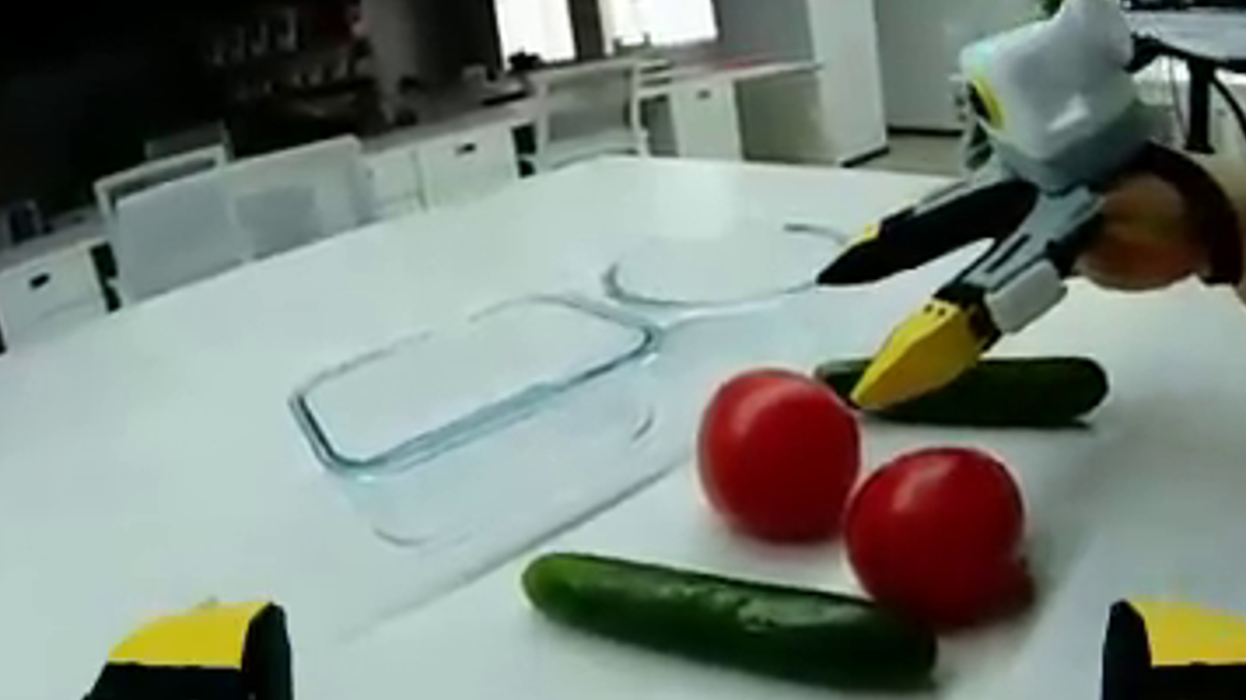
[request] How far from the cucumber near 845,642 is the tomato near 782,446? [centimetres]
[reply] 9.3
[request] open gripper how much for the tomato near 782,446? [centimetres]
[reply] 6.7
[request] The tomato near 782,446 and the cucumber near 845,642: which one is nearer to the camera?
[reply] cucumber
